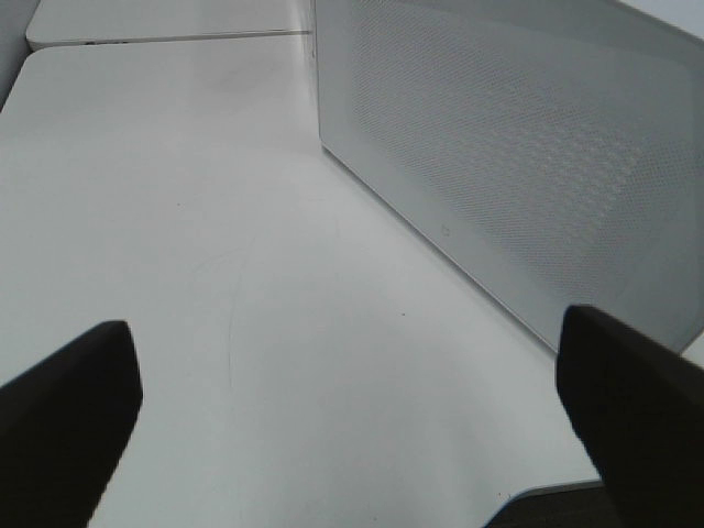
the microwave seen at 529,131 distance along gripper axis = 0.222 meters
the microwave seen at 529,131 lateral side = right
